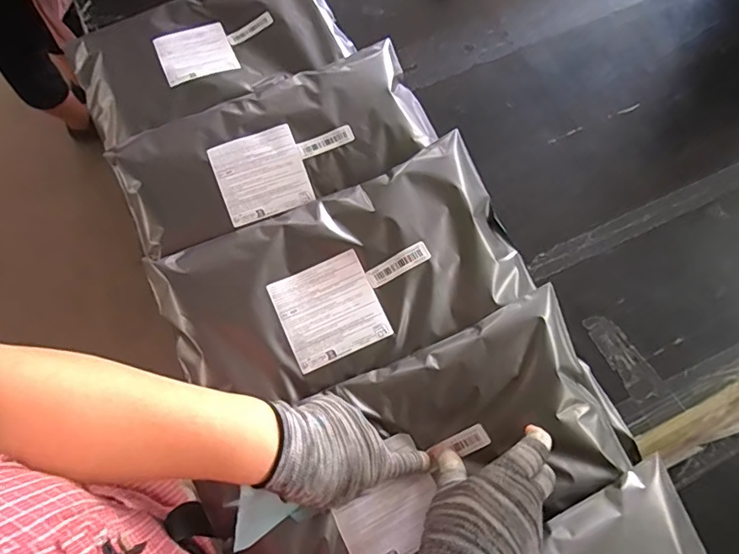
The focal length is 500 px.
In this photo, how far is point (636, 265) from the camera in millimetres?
640

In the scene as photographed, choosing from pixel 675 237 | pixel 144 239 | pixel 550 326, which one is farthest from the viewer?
pixel 675 237

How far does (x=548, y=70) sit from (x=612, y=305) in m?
0.37

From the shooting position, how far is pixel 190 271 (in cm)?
51.8

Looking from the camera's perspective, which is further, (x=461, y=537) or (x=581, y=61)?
(x=581, y=61)

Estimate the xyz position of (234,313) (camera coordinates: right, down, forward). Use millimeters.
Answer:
(-140, 38, 505)

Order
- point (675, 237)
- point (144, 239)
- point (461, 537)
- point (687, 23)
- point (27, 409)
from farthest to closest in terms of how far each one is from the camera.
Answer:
point (687, 23) → point (675, 237) → point (144, 239) → point (461, 537) → point (27, 409)

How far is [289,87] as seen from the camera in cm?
62.7

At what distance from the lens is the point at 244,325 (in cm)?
50.4

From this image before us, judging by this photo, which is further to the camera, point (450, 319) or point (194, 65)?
point (194, 65)

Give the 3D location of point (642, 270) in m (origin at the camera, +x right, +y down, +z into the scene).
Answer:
(0.339, -0.008, 0.637)

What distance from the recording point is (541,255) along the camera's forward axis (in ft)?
2.08

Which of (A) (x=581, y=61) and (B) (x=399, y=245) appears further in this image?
(A) (x=581, y=61)

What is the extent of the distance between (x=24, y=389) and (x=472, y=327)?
37.7 centimetres

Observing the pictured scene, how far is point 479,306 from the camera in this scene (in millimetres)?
519

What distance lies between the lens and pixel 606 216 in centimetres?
66.5

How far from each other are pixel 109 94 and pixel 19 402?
545 mm

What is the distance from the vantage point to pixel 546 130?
0.72 meters

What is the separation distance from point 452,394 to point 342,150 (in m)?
0.31

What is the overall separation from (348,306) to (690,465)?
412 millimetres

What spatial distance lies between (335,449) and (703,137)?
0.68m

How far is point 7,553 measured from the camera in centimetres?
21.9

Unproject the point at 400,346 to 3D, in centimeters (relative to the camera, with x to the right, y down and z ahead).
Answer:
(3.1, 7.1, 50.8)
